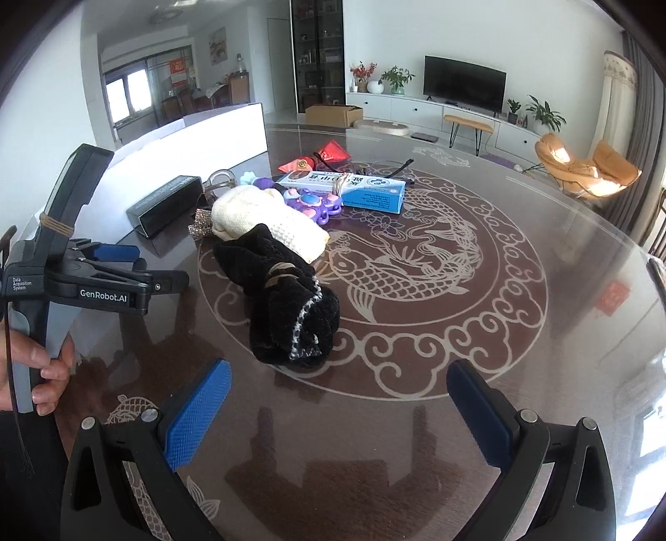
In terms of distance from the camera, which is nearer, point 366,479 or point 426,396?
point 366,479

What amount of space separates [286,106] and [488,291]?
15.893 ft

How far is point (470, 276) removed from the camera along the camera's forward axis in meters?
0.196

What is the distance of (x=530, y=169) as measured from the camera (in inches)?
59.22

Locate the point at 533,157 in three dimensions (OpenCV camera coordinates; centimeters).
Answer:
(193.3, -127.1, 172.9)

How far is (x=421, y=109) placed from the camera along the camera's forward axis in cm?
214.7

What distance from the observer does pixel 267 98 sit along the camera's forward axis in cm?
357.2

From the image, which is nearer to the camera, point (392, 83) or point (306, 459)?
point (306, 459)

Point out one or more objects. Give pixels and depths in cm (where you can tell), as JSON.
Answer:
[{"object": "purple toy", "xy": [310, 202], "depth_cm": 23.9}, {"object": "cream knit hat", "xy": [266, 220]}, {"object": "dark counter", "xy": [416, 416], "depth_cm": 12.5}]

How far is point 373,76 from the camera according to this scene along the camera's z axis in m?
2.258

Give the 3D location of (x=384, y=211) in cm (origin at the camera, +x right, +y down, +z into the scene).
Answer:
(5.0, -8.0, 26.3)

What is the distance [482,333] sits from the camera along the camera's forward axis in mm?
158

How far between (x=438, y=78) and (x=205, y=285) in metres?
3.012

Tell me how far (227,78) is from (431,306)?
4814 millimetres

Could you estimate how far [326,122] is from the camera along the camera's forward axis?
2.559 meters

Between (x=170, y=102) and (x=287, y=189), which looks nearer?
(x=287, y=189)

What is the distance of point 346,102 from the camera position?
257.0 cm

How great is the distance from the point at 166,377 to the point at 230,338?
0.057m
